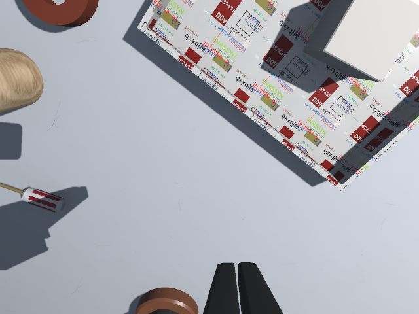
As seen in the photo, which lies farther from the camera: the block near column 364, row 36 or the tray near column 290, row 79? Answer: tray
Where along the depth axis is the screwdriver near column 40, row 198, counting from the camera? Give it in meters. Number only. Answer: 0.299
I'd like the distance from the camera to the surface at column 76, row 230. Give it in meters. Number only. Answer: 0.333
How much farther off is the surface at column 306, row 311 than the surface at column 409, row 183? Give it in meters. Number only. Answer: 0.081
